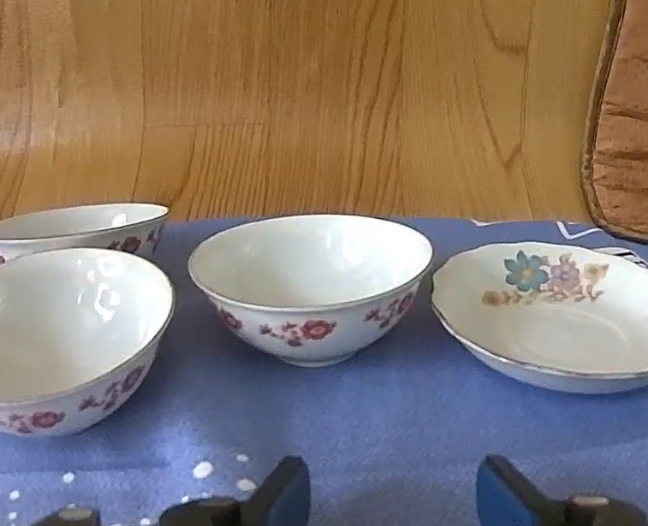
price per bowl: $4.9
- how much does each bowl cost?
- $4.9 per bowl
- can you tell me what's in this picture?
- three white bowls with reddish flowers and a shallow scalloped dish with a floral design sit on a blue cloth over a wooden surface, with two dark gripper fingers at the bottom edge.
- The white scalloped floral plate at (572,327) is how far from the camera? Answer in a sentence.
- The white scalloped floral plate at (572,327) sits about 25.8 centimetres away.
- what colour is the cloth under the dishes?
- it's blue with some white marks on it.
- Is the gap between the camera and the blue printed tablecloth at (388,421) smaller than 51 centimetres?
- Yes.
